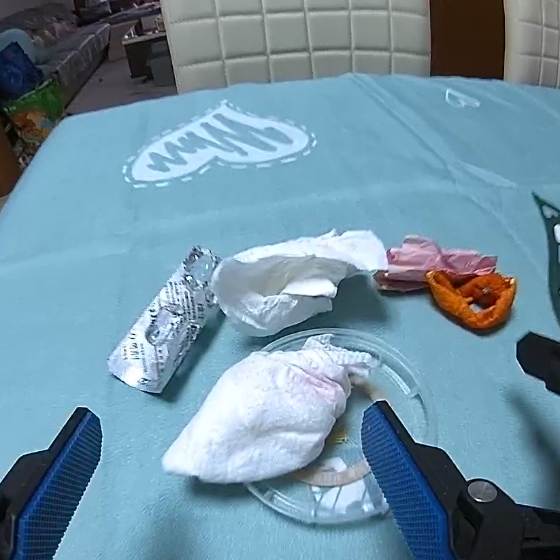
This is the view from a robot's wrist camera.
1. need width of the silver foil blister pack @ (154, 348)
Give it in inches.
Looks like 1.0 inches.
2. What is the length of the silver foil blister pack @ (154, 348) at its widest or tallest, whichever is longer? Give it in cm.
About 7.6 centimeters.
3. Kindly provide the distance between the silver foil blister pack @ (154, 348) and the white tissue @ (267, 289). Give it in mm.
Around 56 millimeters, point to point.
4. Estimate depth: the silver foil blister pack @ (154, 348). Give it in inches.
Somewhere near 7.2 inches.
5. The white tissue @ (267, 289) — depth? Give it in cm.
It's about 18.4 centimeters away.
